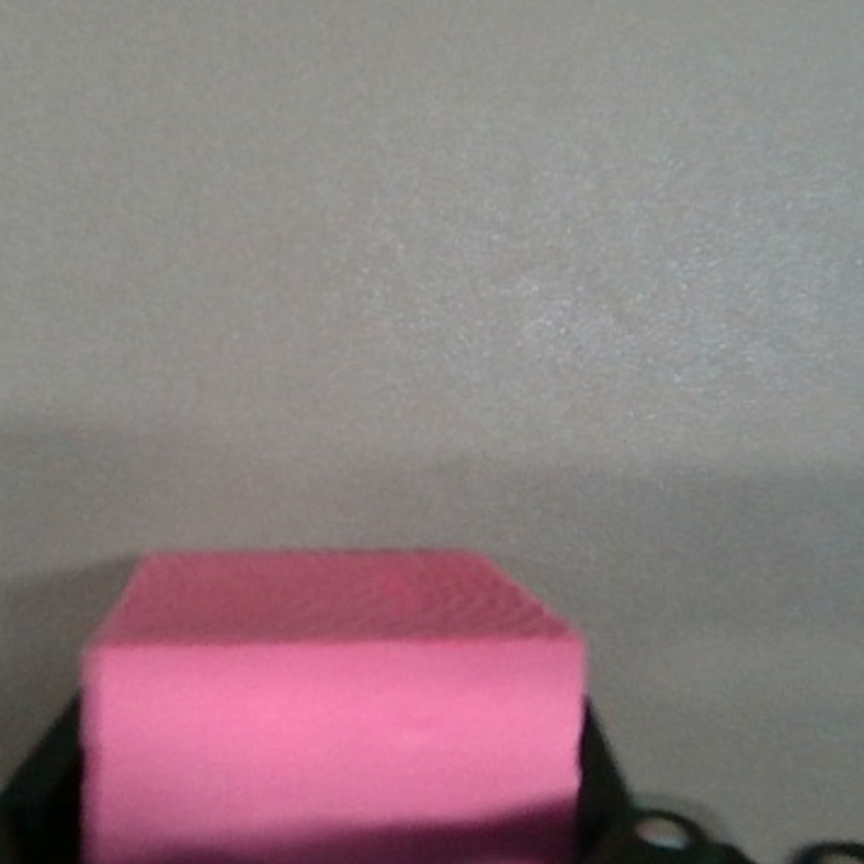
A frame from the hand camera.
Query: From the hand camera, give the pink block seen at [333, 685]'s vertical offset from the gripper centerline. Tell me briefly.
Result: Should be 3.3 cm up.
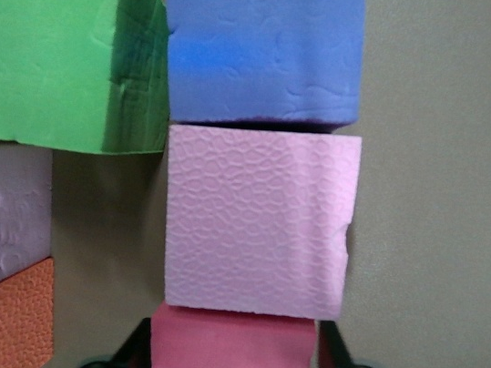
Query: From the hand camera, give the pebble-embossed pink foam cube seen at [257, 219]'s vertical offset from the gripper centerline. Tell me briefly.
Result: Should be 6.5 cm up.
